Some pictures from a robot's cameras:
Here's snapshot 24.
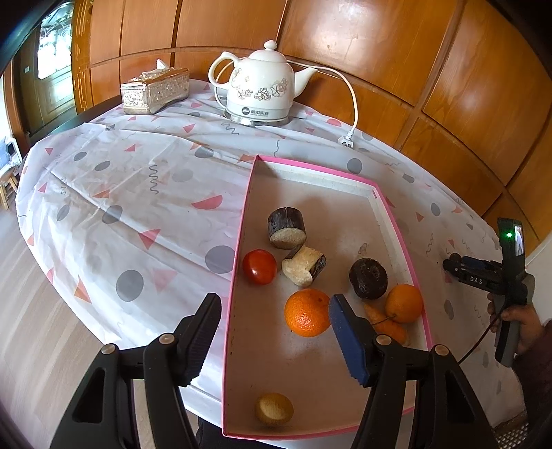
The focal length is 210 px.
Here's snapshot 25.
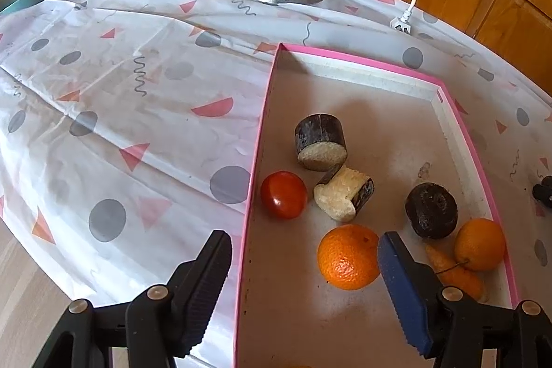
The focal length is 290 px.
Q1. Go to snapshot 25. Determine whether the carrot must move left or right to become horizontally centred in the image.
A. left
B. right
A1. A. left

